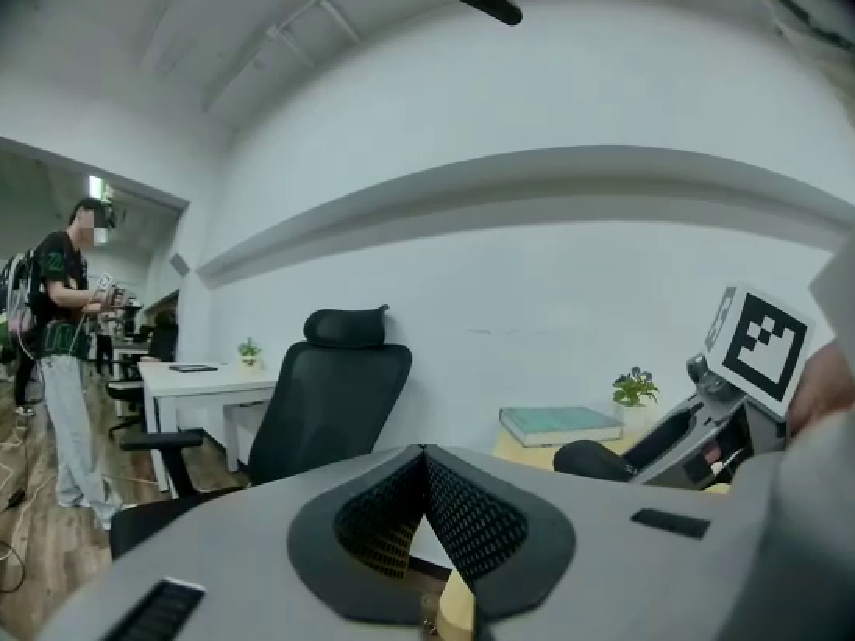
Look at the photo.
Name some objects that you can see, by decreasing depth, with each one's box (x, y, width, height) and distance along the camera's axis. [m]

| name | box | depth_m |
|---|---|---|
| small potted plant | [239, 338, 23, 32] | 1.113 |
| black office chair | [109, 306, 303, 252] | 0.689 |
| teal book | [499, 407, 124, 41] | 0.450 |

